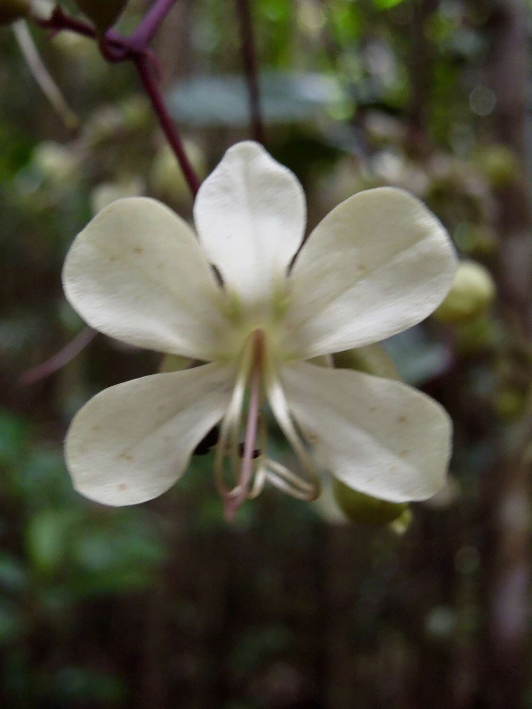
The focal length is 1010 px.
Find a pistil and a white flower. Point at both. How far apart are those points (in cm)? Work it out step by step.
Pistil: pixel (249, 430), depth ≈ 9.3 cm
White flower: pixel (259, 337), depth ≈ 9.6 cm
Difference in the image plane ≈ 0.9 cm
Depth difference = 9.6 − 9.3 = 0.3 cm
Straight-line distance = √(difference in the image plane² + depth difference²) = √(0.9² + 0.3²) = 0.9 cm
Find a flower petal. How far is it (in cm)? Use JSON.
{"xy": [367, 274], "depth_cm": 8.9}
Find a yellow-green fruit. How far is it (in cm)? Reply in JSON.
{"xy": [366, 506], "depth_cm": 9.4}
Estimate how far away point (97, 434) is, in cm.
9.1
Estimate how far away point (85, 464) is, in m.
0.091
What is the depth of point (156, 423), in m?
0.094
